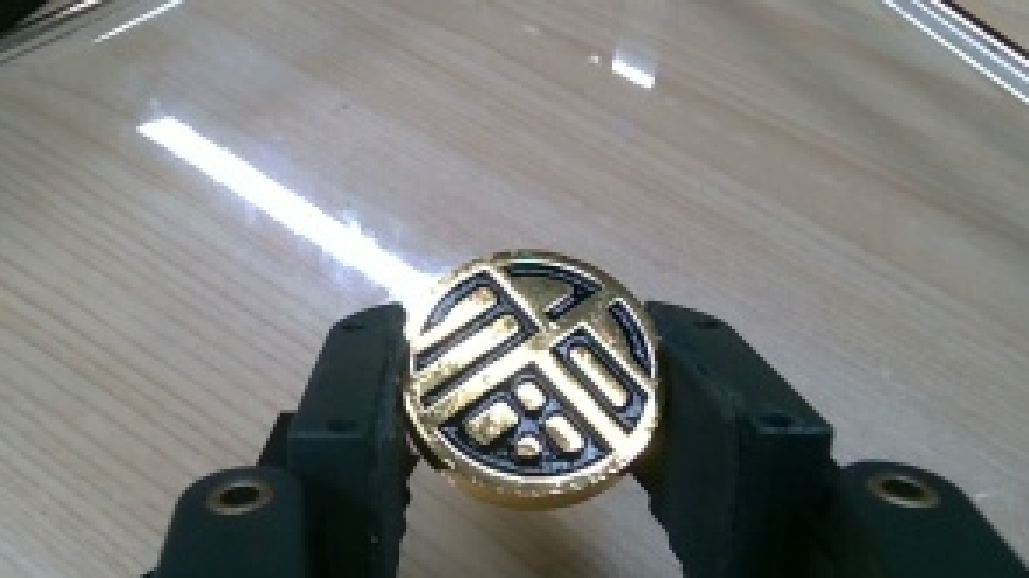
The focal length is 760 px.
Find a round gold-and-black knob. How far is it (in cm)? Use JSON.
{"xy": [530, 376], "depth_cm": 8.6}
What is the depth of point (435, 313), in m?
0.09
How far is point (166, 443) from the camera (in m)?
0.14
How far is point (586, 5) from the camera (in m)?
0.19
